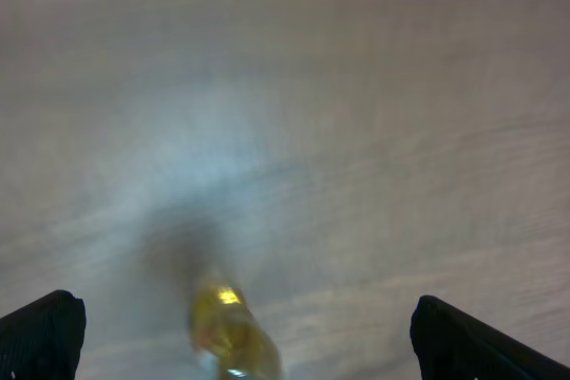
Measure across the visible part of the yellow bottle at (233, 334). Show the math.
Actual size ≈ 5.5 cm
Edge pixels: (198, 357), (255, 321)
Apparent size = √((255 - 198)² + (357 - 321)²) = 67 px
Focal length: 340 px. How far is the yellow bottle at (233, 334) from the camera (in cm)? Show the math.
Distance from the camera = focal length × actual size / apparent size = 340 × 5.5 / 67 = 27.9 cm
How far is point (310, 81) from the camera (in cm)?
31.7
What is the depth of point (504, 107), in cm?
34.7
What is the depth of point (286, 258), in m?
0.299
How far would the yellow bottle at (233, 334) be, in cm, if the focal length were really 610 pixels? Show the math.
Distance from the camera = focal length × actual size / apparent size = 610 × 5.5 / 67 = 50.1 cm
